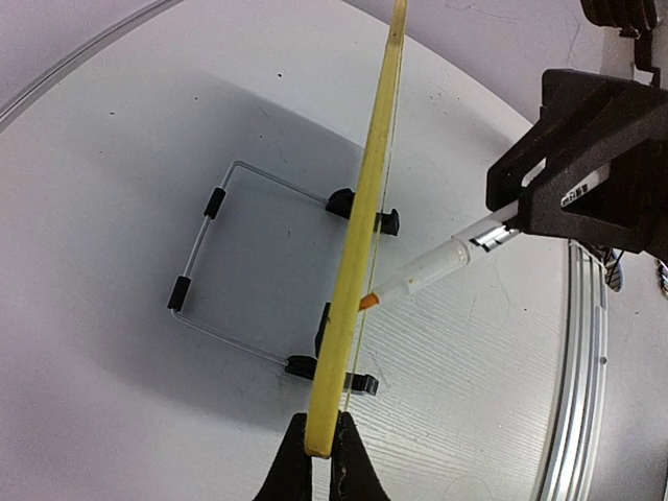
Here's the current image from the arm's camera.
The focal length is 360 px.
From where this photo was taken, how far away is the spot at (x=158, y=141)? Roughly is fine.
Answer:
321 millimetres or so.
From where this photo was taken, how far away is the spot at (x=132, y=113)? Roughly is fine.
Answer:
326 millimetres or so.
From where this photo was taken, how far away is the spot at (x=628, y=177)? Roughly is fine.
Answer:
102 millimetres or so.
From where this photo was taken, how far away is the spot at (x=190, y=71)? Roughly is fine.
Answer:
375 millimetres or so.
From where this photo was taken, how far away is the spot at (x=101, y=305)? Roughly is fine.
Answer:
243 millimetres or so.
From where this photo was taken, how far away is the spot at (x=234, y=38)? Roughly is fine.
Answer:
426 millimetres or so.
